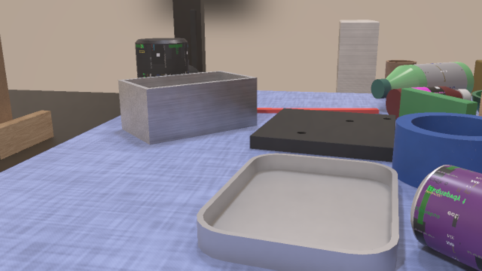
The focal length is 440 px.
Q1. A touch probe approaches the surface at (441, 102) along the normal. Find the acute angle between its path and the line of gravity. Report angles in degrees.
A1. 90

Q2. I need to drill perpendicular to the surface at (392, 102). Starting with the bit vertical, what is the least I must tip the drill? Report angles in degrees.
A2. 90

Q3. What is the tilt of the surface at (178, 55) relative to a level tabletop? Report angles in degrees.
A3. 90

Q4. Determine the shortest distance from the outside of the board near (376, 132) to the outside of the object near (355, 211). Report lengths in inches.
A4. 2.4

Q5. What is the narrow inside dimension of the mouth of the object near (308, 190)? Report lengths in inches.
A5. 4.6

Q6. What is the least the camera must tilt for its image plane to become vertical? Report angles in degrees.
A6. 15

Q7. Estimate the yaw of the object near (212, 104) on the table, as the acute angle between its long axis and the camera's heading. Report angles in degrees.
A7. 55

